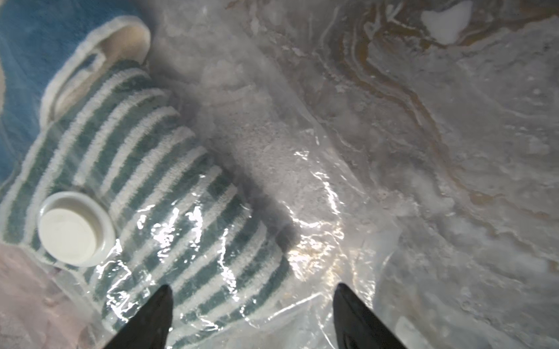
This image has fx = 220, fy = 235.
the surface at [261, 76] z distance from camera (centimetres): 14.2
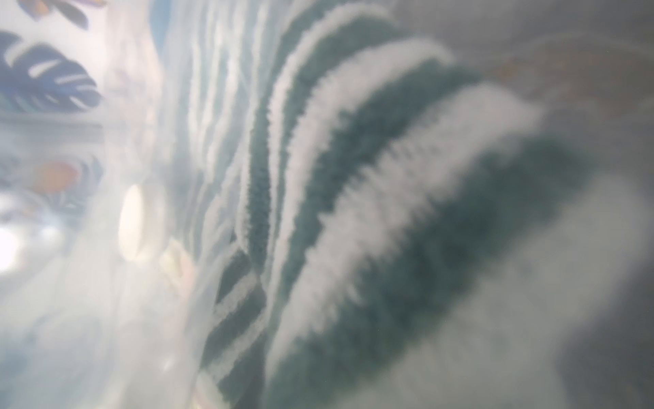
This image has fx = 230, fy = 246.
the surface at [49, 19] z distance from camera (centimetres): 39.0
